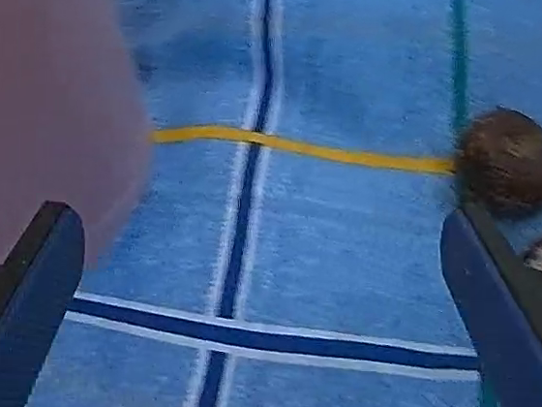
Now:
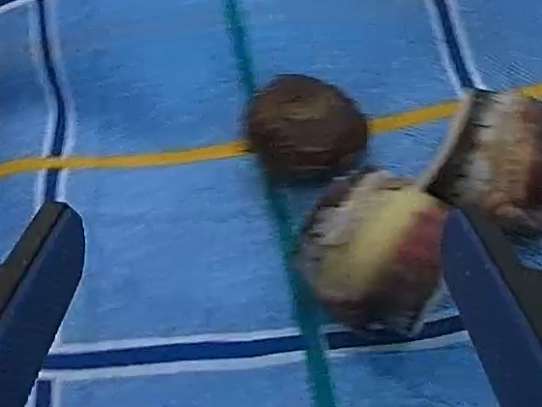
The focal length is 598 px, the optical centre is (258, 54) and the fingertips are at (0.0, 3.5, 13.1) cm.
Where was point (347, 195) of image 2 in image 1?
out of view
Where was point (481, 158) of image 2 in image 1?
out of view
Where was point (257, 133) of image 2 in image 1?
[472, 158]
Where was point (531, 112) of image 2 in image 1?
out of view
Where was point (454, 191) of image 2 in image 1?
out of view
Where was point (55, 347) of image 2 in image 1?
[233, 325]
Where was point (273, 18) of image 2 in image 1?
[490, 49]
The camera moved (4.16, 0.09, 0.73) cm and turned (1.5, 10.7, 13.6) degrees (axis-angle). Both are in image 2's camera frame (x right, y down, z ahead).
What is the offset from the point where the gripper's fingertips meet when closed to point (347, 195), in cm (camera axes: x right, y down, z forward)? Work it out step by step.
In image 1: out of view, so can't triangulate
Estimated depth ≈ 14.4 cm
Right of the camera = (x − centre x) × depth / focal length = (347 − 258) × 14.4 / 598 = 2.1 cm
Down from the camera = (y − centre y) × depth / focal length = (195 − 54) × 14.4 / 598 = 3.4 cm
From the fingertips = (right, down, depth) − fingertips = (2.1, 3.4, 14.4) − (0.0, 3.5, 13.1) = (2.1, -0.1, 1.3) cm
Would the fingertips close on that exact spot? maybe
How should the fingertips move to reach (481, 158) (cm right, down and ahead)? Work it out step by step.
In image 1: out of view, so can't triangulate
Estimated depth ≈ 15.0 cm
Right of the camera ≈ 5.9 cm
Down from the camera ≈ 2.8 cm
From the fingertips = (right, down, depth) − fingertips = (5.9, 2.8, 15.0) − (0.0, 3.5, 13.1) = (5.9, -0.7, 1.9) cm
Would the fingertips close on that exact spot? no
